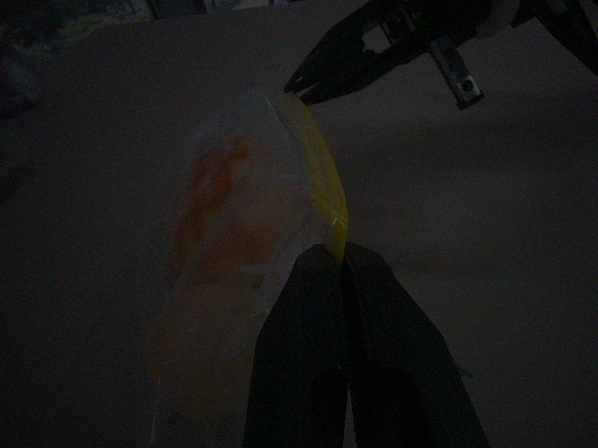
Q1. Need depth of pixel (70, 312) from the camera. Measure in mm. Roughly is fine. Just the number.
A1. 233

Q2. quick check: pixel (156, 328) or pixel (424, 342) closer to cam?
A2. pixel (424, 342)

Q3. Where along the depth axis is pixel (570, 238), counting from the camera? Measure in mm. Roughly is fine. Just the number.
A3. 192

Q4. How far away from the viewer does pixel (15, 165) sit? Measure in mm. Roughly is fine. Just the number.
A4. 347

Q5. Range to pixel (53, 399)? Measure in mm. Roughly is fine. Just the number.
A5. 196

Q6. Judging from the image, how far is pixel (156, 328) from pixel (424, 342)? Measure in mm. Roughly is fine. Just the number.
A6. 146

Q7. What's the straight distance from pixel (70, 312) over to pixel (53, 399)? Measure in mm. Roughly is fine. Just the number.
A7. 55

